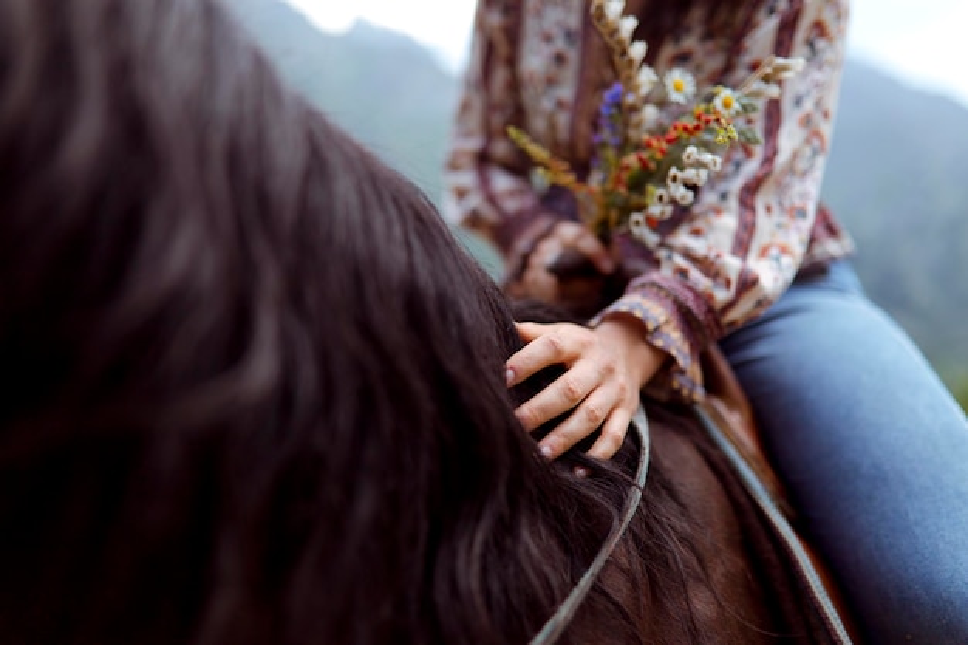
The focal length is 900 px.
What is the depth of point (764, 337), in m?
1.005
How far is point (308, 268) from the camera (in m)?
0.499
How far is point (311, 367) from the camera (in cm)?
49.1
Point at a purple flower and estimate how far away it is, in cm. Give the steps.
Location: (610, 116)
Opposite edges: (606, 144), (614, 82)
Size in pixels = √((614 − 606)² + (144 − 82)²) = 63 px
Physical size ≈ 6.3 cm
Depth = focal length × physical size / size in pixels = 900 × 6.3 / 63 = 90.0 cm
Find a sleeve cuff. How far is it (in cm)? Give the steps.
Location: (671, 331)
Opposite edges: (647, 276), (701, 399)
Size in pixels = √((701 − 647)² + (399 − 276)²) = 134 px
Physical size ≈ 12.4 cm
Depth = focal length × physical size / size in pixels = 900 × 12.4 / 134 = 83.3 cm
